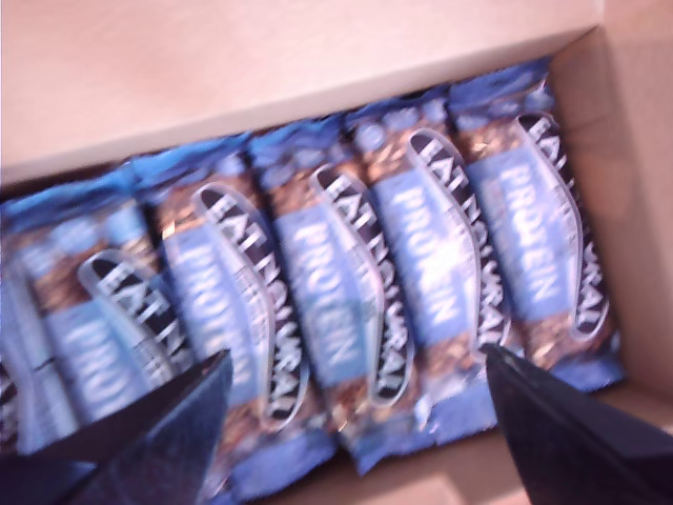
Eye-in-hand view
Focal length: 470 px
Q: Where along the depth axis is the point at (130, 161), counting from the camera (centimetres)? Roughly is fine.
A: It's roughly 16cm from the lens.
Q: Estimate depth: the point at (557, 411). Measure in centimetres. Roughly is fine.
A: That's 9cm.
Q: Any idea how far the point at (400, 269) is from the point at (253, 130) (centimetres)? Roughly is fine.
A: Just about 8cm.
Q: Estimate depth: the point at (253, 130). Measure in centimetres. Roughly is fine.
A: Looks like 17cm.
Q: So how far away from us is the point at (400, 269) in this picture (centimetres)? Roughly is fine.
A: Roughly 19cm from the viewpoint.
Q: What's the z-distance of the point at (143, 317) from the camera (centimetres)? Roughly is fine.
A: The depth is 16cm.
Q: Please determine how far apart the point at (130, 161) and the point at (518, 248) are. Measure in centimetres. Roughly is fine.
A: 15cm or so.
